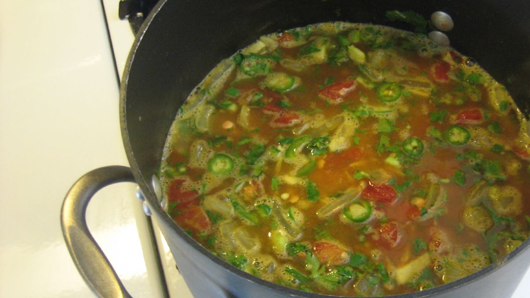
Operator: Camera-to-sliced onion near (340, 202) range (centimetres)? Digits only.
Robot: 55.5
Operator: is the surface at (181, 175) further away than 100 cm from cam
Robot: no
Operator: please estimate depth for the surface at (244, 37)
Use centimetres. Digits only.
Robot: 62.3
